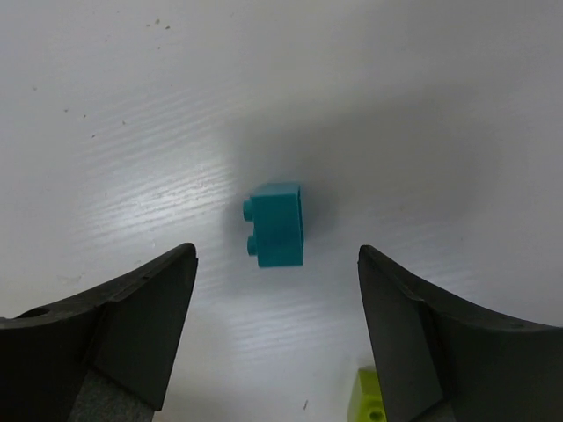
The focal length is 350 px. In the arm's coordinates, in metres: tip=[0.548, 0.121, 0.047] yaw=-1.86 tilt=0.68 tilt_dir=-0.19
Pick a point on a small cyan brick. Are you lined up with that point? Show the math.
Small cyan brick: at (278, 236)
Where the gripper would land if lowered vertically: (275, 252)
Gap right in the picture ≈ 0.002 m
Gap up in the picture ≈ 0.008 m
Picture right, in the arm's axes = (cos(yaw), sin(yaw)) = (cos(-1.86), sin(-1.86)) = (-0.285, -0.958)
Picture up, in the arm's axes = (-sin(yaw), cos(yaw)) = (0.958, -0.285)
Move = gap right × picture right + gap up × picture up = 0.002 × (-0.285, -0.958) + 0.008 × (0.958, -0.285) = (0.007, -0.004) m
New position = tip + move = (0.548, 0.121) + (0.007, -0.004) = (0.555, 0.117) m
Distance to move = √(0.007² + (-0.004)²) = 0.008 m
Lined up (within 0.02 m)? 0.008 < 0.02, so yes
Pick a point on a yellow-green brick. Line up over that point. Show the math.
Yellow-green brick: at (369, 400)
Where the gripper would land if lowered vertically: (275, 252)
Gap right in the picture ≈ 0.045 m
Gap up in the picture ≈ -0.082 m
Picture right, in the arm's axes = (cos(yaw), sin(yaw)) = (cos(-1.86), sin(-1.86)) = (-0.285, -0.958)
Picture up, in the arm's axes = (-sin(yaw), cos(yaw)) = (0.958, -0.285)
Move = gap right × picture right + gap up × picture up = 0.045 × (-0.285, -0.958) + (-0.082) × (0.958, -0.285) = (-0.091, -0.020) m
New position = tip + move = (0.548, 0.121) + (-0.091, -0.020) = (0.457, 0.101) m
Distance to move = √((-0.091)² + (-0.020)²) = 0.093 m
Lined up already (within 0.02 m)? 0.093 ≥ 0.02, so no
